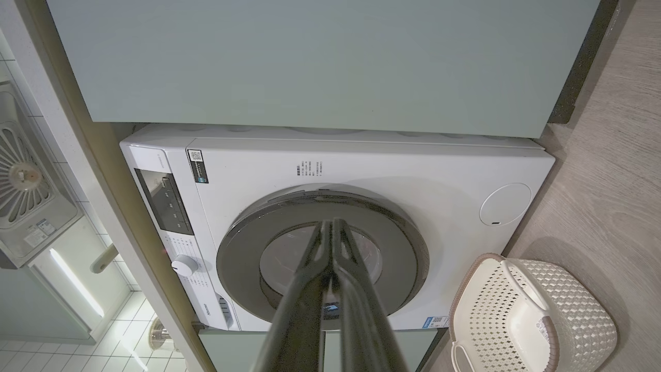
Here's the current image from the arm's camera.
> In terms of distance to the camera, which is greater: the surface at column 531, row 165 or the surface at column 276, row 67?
The surface at column 531, row 165
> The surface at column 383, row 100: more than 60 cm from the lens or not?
No
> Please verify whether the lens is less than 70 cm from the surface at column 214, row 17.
Yes
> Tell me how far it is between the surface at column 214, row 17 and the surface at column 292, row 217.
34.5 cm
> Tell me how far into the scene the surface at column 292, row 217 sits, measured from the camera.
49.7 cm
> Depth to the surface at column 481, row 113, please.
42.6 cm
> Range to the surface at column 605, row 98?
41.1 cm
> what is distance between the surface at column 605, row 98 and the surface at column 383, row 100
39.4 cm
